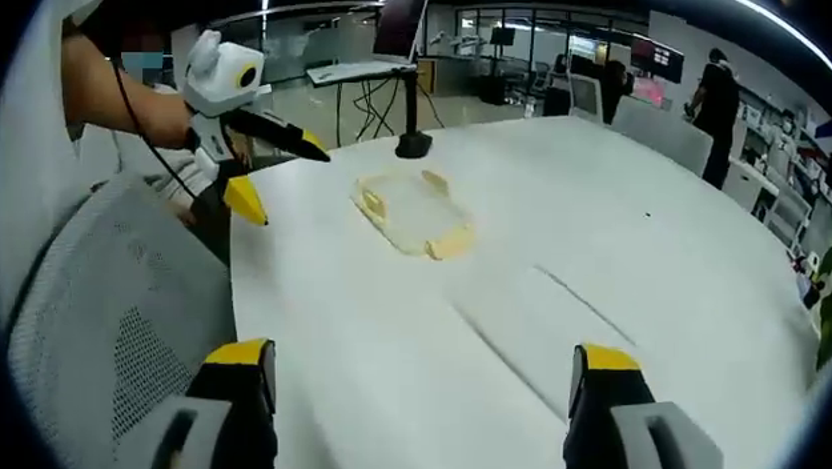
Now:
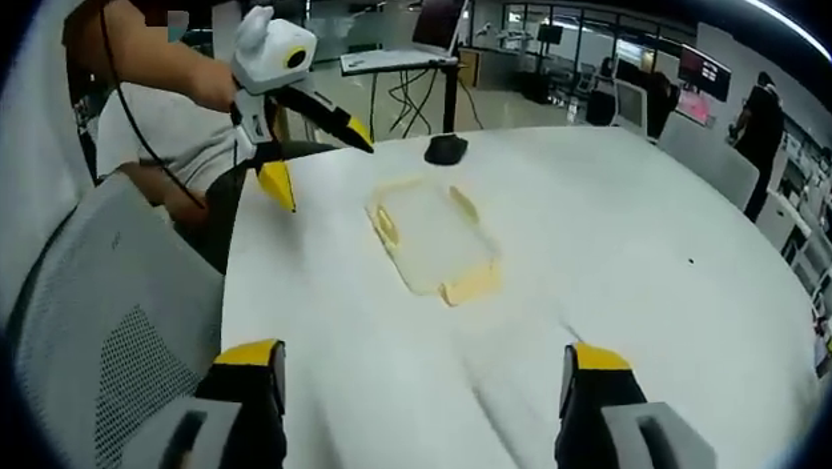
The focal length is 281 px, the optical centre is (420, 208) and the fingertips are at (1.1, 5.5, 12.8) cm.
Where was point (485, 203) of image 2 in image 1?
[454, 183]
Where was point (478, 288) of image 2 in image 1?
[459, 246]
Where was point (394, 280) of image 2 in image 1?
[385, 245]
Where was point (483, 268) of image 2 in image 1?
[460, 230]
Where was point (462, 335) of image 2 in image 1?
[449, 281]
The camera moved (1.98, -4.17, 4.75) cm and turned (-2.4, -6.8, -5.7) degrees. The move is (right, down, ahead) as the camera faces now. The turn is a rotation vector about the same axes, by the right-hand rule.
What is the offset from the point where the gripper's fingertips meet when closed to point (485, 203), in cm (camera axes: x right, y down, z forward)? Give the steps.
Match in image 1: (454, 183)
Lens distortion: small
Without the rotation = (454, 183) rotated by (2.4, 6.8, 5.7) degrees = (492, 176)
Parallax in y = 176 - 203 = -27 px
Pixels from centre = 176 - 208 = -32 px
Depth = (focal length * move down - pixels from centre * move ahead) / parallax = (281 * (-4.17) - (-32) * 4.75) / (-27) = (-1171.77 - (-152)) / (-27) = -1019.77 / (-27) = 37.8 cm
Right of the camera: about 8.9 cm
Down from the camera: about -0.7 cm
From the fingertips = (right, down, depth) - fingertips = (8.9, -0.7, 37.8) - (1.1, 5.5, 12.8) = (7.8, -6.2, 25.0) cm
Is that point where the fingertips would close? no
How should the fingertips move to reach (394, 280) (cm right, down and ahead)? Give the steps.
Match in image 1: (385, 245)
Lens distortion: small
Without the rotation = (385, 245) rotated by (2.4, 6.8, 5.7) degrees = (416, 231)
Parallax in y = 231 - 280 = -49 px
Pixels from centre = 231 - 208 = 23 px
Depth = (focal length * move down - pixels from centre * move ahead) / parallax = (281 * (-4.17) - 23 * 4.75) / (-49) = (-1171.77 - 109.25) / (-49) = -1281.02 / (-49) = 26.1 cm
Right of the camera: about -2.4 cm
Down from the camera: about 6.9 cm
From the fingertips = (right, down, depth) - fingertips = (-2.4, 6.9, 26.1) - (1.1, 5.5, 12.8) = (-3.5, 1.4, 13.3) cm
Is that point where the fingertips would close? no
